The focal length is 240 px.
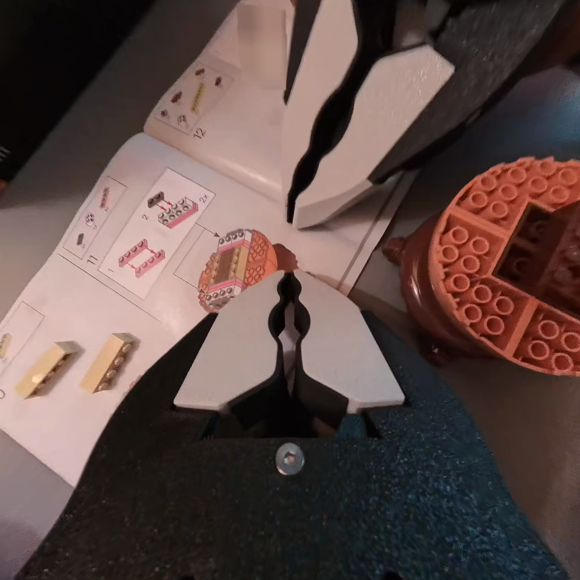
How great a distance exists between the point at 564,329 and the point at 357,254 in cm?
9.0

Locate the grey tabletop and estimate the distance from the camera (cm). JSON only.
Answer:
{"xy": [529, 441], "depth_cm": 12.6}

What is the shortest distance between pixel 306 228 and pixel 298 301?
0.065 m

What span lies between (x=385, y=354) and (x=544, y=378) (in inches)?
4.79

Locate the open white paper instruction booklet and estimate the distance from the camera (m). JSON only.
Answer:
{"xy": [175, 317], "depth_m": 0.146}

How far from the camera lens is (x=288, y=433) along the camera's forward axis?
132 millimetres

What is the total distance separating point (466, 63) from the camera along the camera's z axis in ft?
0.245

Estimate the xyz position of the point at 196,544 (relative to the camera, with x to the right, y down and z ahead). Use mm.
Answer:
(-15, 41, 40)

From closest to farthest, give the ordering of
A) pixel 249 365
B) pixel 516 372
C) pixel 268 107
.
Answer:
pixel 249 365, pixel 516 372, pixel 268 107

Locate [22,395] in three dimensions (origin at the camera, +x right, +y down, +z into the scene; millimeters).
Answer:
(-149, 59, 136)

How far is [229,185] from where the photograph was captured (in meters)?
0.157

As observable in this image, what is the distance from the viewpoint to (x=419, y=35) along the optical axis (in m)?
0.096

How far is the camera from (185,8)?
18.6cm

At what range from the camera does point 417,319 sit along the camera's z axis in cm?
11.9

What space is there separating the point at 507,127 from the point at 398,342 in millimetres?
175

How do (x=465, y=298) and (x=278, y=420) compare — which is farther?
(x=278, y=420)

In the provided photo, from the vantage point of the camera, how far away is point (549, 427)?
0.126 meters

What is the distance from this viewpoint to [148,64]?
0.179m

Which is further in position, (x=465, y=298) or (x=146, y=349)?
(x=146, y=349)
